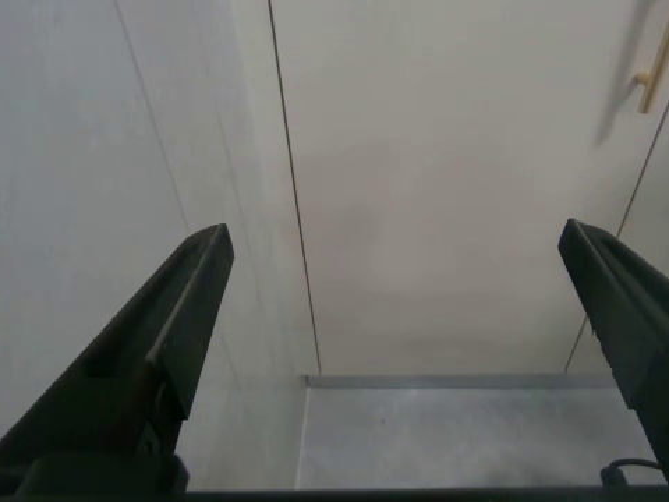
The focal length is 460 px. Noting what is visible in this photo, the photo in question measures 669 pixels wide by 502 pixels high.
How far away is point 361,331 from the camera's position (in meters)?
0.650

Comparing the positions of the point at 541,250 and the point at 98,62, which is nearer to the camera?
the point at 98,62

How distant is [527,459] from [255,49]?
2.347ft

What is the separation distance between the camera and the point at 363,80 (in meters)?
0.433

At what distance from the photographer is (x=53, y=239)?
7.35 inches

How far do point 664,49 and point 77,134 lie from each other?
46.7 cm

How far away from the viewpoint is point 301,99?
44.5 cm

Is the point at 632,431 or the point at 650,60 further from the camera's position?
the point at 632,431

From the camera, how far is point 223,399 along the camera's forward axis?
0.394m

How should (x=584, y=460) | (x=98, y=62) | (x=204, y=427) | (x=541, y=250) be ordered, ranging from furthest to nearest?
(x=584, y=460) → (x=541, y=250) → (x=204, y=427) → (x=98, y=62)

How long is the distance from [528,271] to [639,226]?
0.140m

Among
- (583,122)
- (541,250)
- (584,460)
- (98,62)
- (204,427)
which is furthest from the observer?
(584,460)

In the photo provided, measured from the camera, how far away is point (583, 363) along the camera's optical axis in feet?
2.281

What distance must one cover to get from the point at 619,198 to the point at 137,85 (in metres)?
0.511

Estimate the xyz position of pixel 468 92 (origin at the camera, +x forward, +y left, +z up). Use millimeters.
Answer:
(439, -132, 155)

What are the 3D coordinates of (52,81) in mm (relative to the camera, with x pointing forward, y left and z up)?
(184, 109, 66)

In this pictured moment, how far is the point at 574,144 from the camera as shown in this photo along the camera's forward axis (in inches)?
18.50

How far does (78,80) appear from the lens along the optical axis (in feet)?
0.653

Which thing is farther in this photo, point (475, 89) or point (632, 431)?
point (632, 431)

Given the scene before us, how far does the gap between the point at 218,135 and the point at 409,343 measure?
431 millimetres

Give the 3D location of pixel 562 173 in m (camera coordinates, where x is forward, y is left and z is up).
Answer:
(0.491, -0.255, 0.086)

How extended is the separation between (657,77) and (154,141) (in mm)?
436

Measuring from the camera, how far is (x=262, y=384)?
0.516 metres
